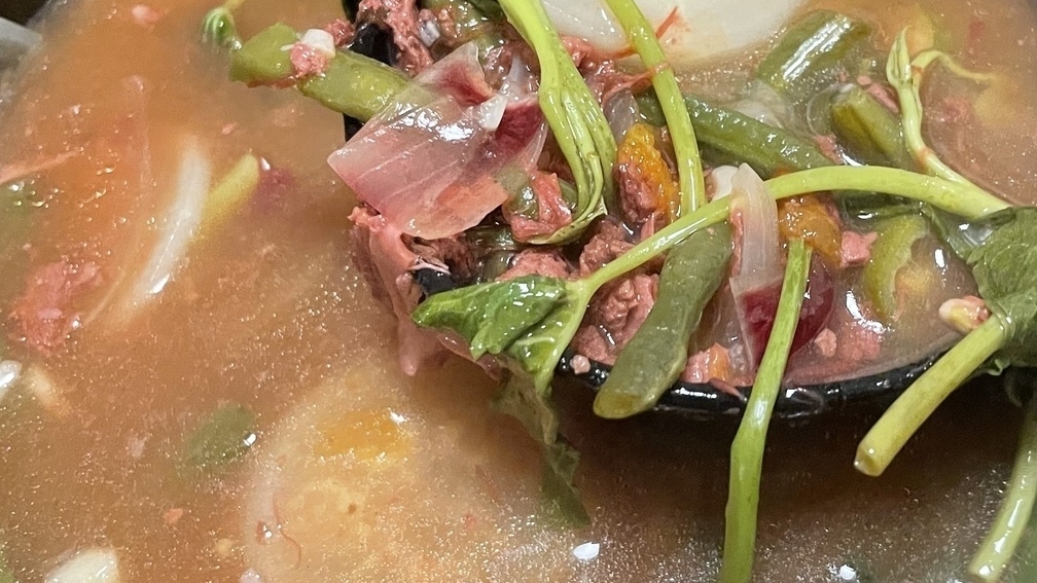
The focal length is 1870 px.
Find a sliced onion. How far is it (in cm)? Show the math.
Pixel: (441, 159)
Edge pixels: (340, 180), (545, 135)
Size in pixels = √((545 − 340)² + (180 − 135)²) = 210 px
Real size ≈ 3.4 cm
Distance = focal length × real size / size in pixels = 1870 × 3.4 / 210 = 30.3 cm
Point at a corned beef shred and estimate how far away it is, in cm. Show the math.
Pixel: (393, 285)
Edge pixels: (361, 208), (425, 365)
Size in pixels = √((425 − 361)² + (365 − 208)²) = 170 px
Real size ≈ 2.7 cm
Distance = focal length × real size / size in pixels = 1870 × 2.7 / 170 = 29.7 cm
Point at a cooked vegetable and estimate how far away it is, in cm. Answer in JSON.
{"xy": [740, 530], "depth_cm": 27.2}
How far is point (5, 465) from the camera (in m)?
0.32
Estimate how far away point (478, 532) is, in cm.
30.6
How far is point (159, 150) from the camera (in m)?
0.35
